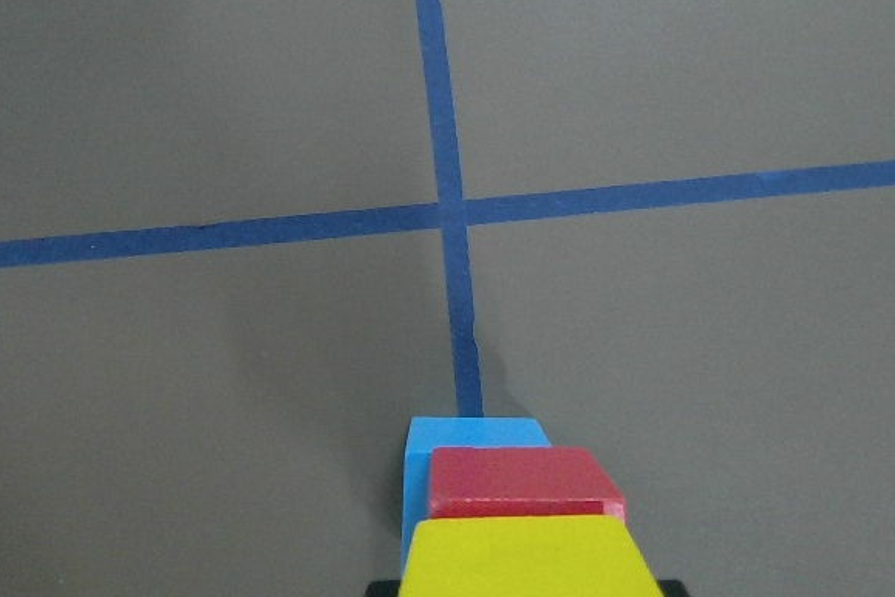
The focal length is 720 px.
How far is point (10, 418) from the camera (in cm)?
26.9
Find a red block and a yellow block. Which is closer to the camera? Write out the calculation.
Red block: at (476, 481), depth ~ 18.8 cm
Yellow block: at (575, 554), depth ~ 15.0 cm
Comparison: 15.0 < 18.8
Closer to the camera: yellow block
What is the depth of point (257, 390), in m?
0.273
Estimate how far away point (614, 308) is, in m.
0.279
